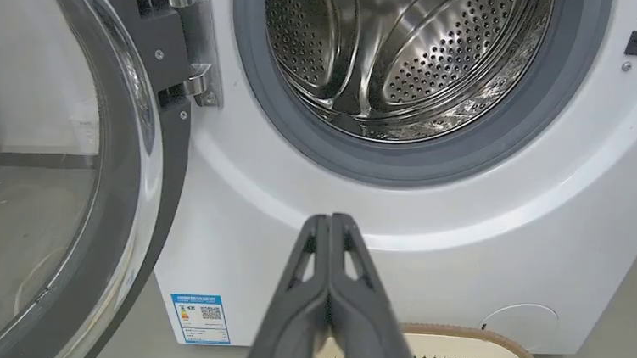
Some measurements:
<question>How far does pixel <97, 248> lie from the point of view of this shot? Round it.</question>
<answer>0.31 m.</answer>
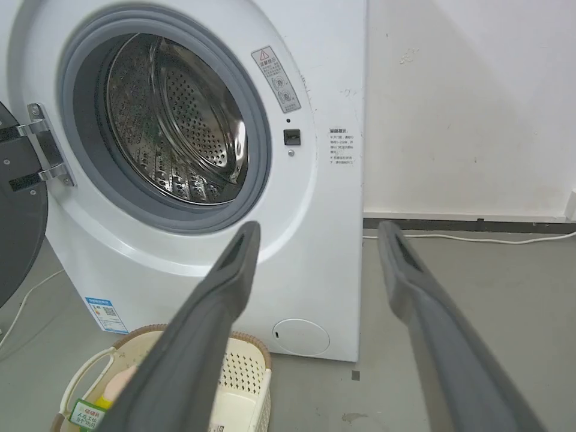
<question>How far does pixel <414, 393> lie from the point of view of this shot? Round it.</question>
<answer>0.54 m.</answer>
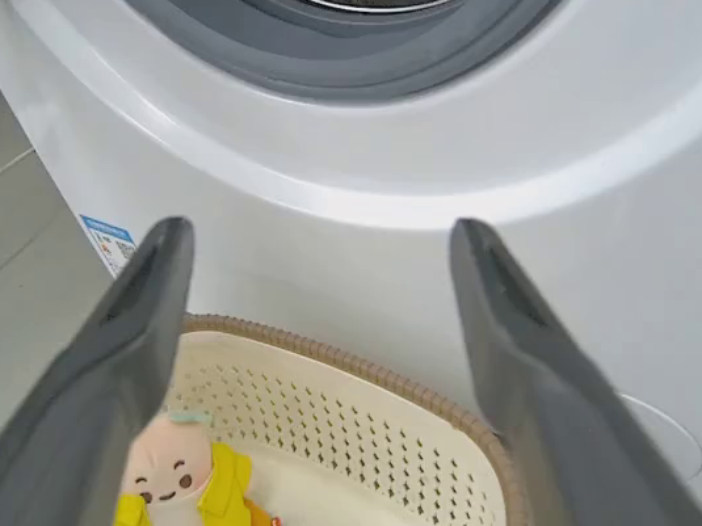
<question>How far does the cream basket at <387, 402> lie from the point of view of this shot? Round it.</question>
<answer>0.44 m.</answer>
